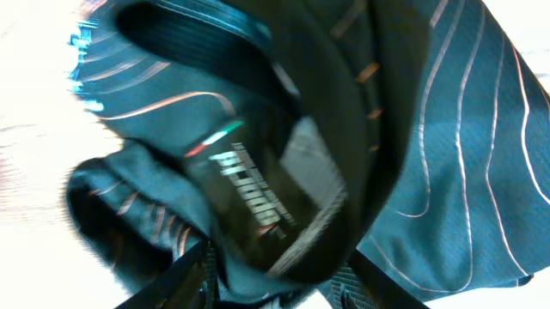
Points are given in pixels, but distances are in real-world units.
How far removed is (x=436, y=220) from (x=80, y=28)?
21.6 cm

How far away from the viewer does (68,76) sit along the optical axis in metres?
0.17

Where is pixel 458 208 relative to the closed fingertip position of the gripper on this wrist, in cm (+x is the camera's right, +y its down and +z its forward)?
(8.8, -0.9, 3.7)

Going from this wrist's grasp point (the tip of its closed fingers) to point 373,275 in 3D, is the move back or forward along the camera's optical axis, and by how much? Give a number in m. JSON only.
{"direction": "back", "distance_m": 0.028}

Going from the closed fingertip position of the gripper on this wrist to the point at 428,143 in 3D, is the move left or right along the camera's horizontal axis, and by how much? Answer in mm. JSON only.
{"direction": "right", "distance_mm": 71}

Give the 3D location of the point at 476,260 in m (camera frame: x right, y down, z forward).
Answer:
(0.100, 0.053, 0.135)

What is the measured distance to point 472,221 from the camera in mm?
131

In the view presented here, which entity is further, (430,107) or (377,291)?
(430,107)

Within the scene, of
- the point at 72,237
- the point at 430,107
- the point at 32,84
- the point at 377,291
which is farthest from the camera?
the point at 72,237

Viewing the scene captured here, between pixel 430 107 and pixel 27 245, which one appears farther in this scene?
pixel 27 245

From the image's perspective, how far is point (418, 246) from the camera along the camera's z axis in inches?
5.64

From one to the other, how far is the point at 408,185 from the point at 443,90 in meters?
0.05

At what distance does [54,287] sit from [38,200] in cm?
15.7

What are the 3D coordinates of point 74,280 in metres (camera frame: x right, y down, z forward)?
(-0.225, 0.144, 0.313)

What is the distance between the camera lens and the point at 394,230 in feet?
0.48

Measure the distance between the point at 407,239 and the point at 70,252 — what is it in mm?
317

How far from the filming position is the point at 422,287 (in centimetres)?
15.2

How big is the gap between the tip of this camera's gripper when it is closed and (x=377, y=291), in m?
0.04

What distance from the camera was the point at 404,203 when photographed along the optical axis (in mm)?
143

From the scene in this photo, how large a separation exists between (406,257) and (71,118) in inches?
9.04

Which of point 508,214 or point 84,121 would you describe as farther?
point 84,121

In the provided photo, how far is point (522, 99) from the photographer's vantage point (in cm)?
10.8

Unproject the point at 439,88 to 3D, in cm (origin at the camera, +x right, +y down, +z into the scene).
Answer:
(6.8, -2.6, 11.3)

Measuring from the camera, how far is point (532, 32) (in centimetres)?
10.4

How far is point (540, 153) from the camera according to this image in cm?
11.5

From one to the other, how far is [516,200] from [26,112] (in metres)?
0.30

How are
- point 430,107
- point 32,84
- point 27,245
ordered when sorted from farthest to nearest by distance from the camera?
point 27,245
point 32,84
point 430,107
